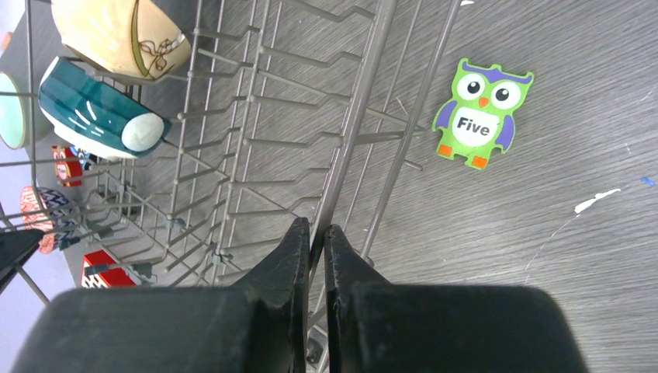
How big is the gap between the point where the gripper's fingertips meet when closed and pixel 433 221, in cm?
15.8

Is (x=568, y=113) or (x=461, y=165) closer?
(x=568, y=113)

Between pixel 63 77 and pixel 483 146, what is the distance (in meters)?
0.34

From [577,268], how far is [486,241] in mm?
60

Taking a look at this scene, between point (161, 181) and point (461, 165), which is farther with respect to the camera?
point (161, 181)

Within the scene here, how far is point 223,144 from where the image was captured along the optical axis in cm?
38.0

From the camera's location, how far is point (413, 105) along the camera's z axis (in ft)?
0.87

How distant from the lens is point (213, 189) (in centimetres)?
39.9

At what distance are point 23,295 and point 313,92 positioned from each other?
0.74m

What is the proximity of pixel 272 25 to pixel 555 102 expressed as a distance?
0.25m

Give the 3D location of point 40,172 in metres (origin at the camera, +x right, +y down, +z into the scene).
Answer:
(-0.551, -0.036, 0.643)

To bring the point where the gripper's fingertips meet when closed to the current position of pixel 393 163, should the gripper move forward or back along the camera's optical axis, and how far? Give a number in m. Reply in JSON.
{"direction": "forward", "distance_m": 0.128}

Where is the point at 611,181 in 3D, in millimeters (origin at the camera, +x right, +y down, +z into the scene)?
(185, -6, 215)

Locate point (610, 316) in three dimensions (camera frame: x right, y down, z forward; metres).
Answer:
(0.195, 0.086, 0.227)

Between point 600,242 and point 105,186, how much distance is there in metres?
0.61

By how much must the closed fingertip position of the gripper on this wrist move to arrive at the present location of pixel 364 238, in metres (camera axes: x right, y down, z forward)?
(0.040, 0.026, 0.163)

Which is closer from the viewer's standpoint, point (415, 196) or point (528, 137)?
point (528, 137)

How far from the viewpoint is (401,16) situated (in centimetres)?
26.0

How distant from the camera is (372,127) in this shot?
288mm

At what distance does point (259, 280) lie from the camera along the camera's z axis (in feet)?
0.27

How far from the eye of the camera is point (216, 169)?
38.2 centimetres

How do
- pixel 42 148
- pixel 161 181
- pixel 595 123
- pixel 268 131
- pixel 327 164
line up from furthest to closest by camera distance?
pixel 42 148 > pixel 161 181 > pixel 268 131 > pixel 327 164 > pixel 595 123

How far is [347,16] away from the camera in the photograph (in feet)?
0.90

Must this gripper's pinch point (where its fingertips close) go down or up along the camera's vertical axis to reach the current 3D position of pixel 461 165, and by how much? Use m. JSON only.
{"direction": "up", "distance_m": 0.037}

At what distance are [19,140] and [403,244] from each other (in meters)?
0.63

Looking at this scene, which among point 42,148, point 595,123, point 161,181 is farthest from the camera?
point 42,148

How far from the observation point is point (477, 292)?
0.113 ft
